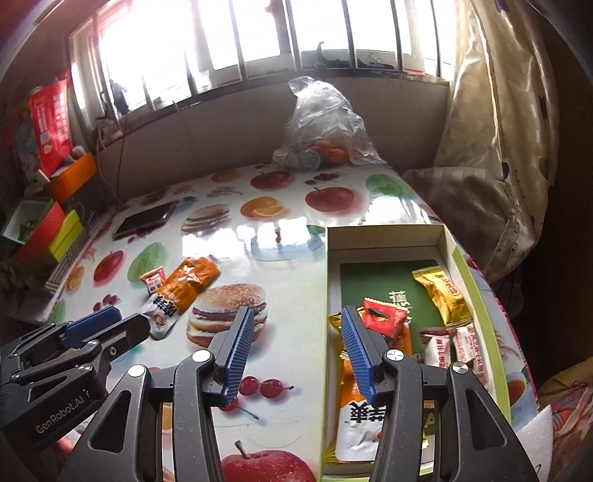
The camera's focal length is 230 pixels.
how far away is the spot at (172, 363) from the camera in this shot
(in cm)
The spot at (172, 363) appears at a camera distance of 19.2 cm.

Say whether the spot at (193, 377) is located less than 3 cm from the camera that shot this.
no

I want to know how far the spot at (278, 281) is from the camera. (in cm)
The spot at (278, 281) is at a depth of 25.7 cm.

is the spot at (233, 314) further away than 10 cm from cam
yes

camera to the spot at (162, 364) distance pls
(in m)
The spot at (162, 364) sits 0.191 m from the camera.

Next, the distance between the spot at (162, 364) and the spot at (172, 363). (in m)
Straight-line distance, the spot at (162, 364) to the spot at (172, 363): 0.014 m.

